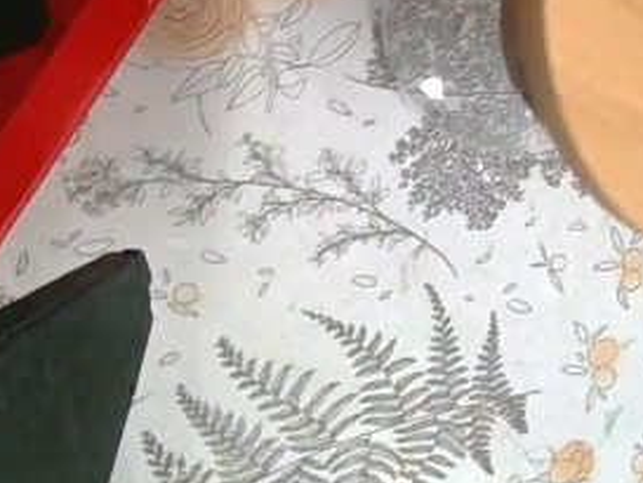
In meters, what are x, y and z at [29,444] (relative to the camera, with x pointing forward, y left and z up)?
(0.115, 0.030, -0.021)

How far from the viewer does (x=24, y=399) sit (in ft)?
0.372

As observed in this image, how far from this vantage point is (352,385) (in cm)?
35.3

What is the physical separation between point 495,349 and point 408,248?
0.052 m

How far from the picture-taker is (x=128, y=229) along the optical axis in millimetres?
322

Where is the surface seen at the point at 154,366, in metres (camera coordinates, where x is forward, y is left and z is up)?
(0.334, 0.051, -0.038)

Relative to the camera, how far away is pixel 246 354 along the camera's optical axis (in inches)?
13.42

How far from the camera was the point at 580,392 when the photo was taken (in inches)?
14.83

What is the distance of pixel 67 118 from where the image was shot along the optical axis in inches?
9.19

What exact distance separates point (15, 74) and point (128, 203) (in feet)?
0.192

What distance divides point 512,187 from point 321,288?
75 mm

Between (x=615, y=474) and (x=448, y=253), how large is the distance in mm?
117

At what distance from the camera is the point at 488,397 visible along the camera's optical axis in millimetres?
367

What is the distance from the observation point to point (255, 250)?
334 mm

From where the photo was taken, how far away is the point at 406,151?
1.111 ft

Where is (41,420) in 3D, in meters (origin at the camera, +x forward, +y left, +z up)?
(0.118, 0.030, -0.019)
